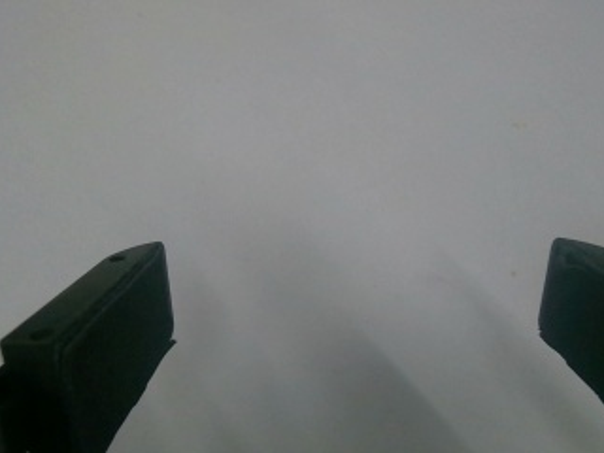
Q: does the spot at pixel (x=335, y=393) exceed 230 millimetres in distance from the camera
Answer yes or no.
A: no
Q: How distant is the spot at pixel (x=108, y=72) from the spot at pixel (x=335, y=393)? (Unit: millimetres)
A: roughly 163 millimetres
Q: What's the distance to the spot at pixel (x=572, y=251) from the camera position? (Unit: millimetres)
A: roughly 77 millimetres
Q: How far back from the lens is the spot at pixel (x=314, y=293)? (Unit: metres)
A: roughly 0.14 metres
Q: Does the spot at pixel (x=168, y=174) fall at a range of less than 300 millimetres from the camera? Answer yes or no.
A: yes
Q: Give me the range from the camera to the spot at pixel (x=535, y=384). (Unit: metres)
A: roughly 0.13 metres
